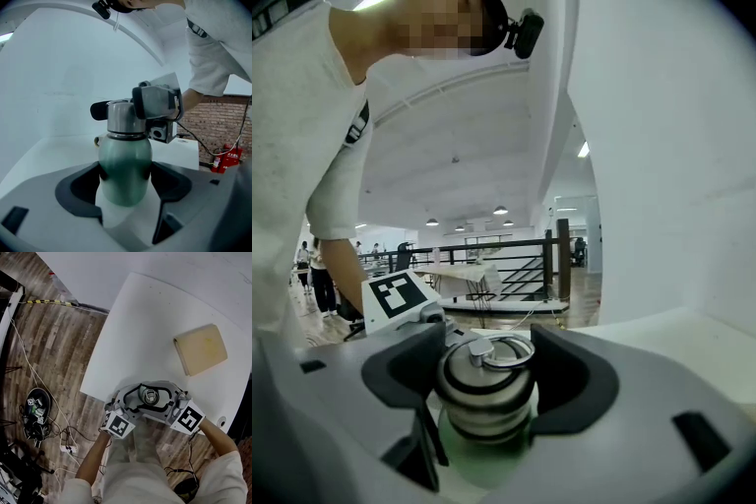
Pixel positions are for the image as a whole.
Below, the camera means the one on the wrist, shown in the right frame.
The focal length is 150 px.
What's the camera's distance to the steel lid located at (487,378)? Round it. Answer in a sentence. It's about 7 centimetres away.
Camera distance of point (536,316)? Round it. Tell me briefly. Estimated at 197 centimetres.
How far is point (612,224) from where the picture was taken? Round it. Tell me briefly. Roughly 73 centimetres.
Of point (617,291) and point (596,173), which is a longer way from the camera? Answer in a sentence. That's point (596,173).
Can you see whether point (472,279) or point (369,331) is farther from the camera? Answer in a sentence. It would be point (472,279).
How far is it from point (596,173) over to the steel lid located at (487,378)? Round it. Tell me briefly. About 110 centimetres.
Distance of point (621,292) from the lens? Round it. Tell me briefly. Roughly 64 centimetres.
